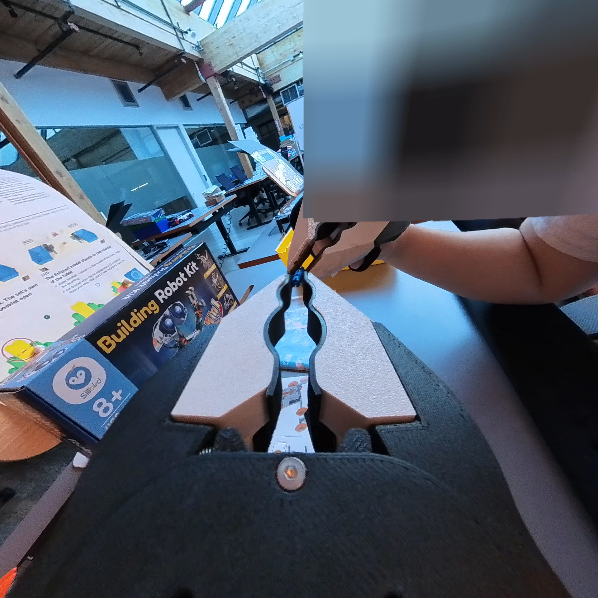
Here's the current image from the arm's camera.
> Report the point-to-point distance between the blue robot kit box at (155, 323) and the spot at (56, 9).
About 556.5 centimetres.
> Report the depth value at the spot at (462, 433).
About 6.0 centimetres.
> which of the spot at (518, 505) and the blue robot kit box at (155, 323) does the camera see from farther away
The blue robot kit box at (155, 323).
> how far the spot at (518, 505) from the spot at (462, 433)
About 25.9 centimetres.
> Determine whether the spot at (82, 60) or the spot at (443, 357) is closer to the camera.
The spot at (443, 357).
